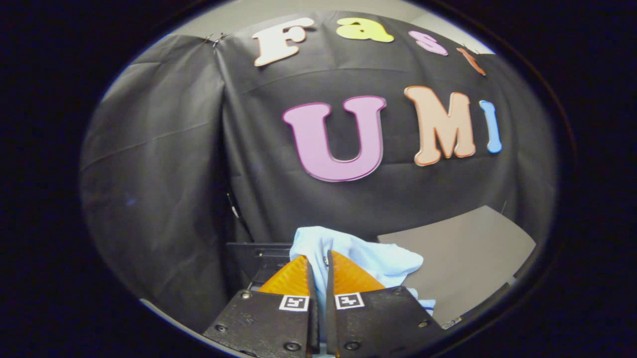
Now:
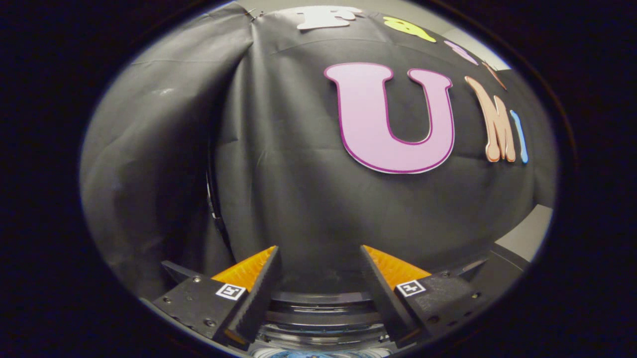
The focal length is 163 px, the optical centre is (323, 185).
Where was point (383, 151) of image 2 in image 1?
[328, 169]
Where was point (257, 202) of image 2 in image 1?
[261, 205]
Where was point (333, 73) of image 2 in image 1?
[288, 117]
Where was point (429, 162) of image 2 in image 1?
[362, 172]
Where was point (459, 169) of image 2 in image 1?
[393, 173]
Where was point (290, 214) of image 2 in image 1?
[281, 209]
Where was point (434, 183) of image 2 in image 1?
[369, 184]
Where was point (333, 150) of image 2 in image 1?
[298, 171]
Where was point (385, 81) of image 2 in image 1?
[325, 118]
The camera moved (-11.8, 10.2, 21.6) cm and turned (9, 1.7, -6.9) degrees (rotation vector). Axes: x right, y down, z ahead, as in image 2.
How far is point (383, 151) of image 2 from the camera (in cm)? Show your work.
Match in image 1: (328, 169)
Lens distortion: too large to triangulate
Depth ≈ 30.8 cm
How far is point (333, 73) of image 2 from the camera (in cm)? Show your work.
Match in image 1: (288, 117)
Lens distortion: too large to triangulate
Depth ≈ 27.6 cm
